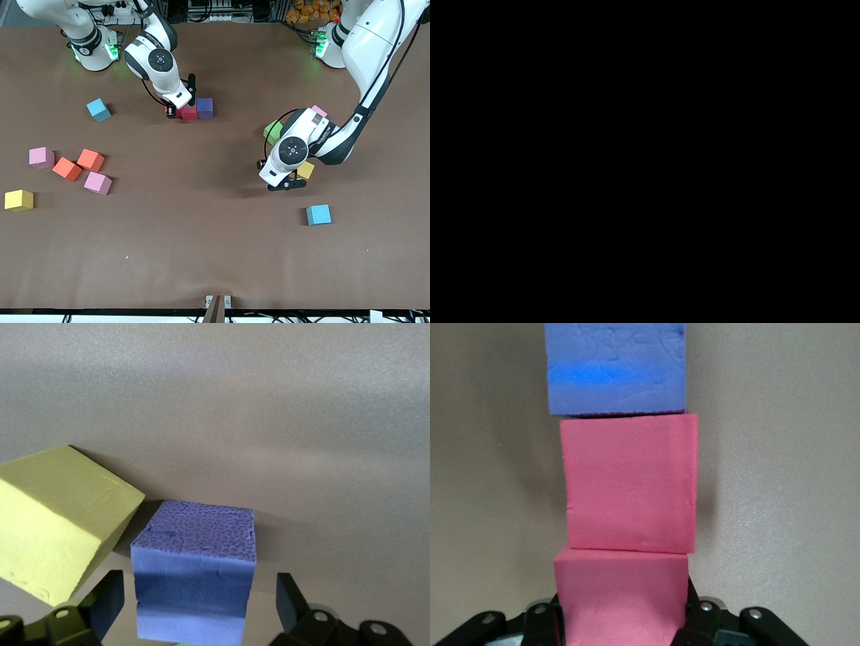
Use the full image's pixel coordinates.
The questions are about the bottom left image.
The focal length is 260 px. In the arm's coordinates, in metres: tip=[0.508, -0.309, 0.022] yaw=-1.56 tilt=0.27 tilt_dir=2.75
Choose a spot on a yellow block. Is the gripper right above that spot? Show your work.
Yellow block: at (57, 518)
Spot straight below the gripper: (200, 585)
Error right in the image ≈ -0.063 m
Error up in the image ≈ 0.059 m
Image right, in the arm's axes = (cos(yaw), sin(yaw)) = (cos(-1.56), sin(-1.56)) = (0.011, -1.000)
Image up, in the arm's axes = (-sin(yaw), cos(yaw)) = (1.000, 0.011)
Move = error right · image right + error up · image up = -0.063 · (0.011, -1.000) + 0.059 · (1.000, 0.011) = (0.058, 0.064) m
New position = tip + move = (0.508, -0.309) + (0.058, 0.064) = (0.566, -0.245) m
Length of the move = √(0.058² + 0.064²) = 0.086 m
Lined up (within 0.02 m)? 0.086 ≥ 0.02, so no
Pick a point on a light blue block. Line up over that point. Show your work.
Light blue block: at (195, 578)
Spot straight below the gripper: (200, 585)
Error right in the image ≈ 0.003 m
Error up in the image ≈ 0.030 m
Image right, in the arm's axes = (cos(yaw), sin(yaw)) = (cos(-1.56), sin(-1.56)) = (0.011, -1.000)
Image up, in the arm's axes = (-sin(yaw), cos(yaw)) = (1.000, 0.011)
Move = error right · image right + error up · image up = 0.003 · (0.011, -1.000) + 0.030 · (1.000, 0.011) = (0.030, -0.003) m
New position = tip + move = (0.508, -0.309) + (0.030, -0.003) = (0.538, -0.312) m
Length of the move = √(0.030² + (-0.003)²) = 0.030 m
Lined up to begin with (within 0.02 m)? 0.030 ≥ 0.02, so no
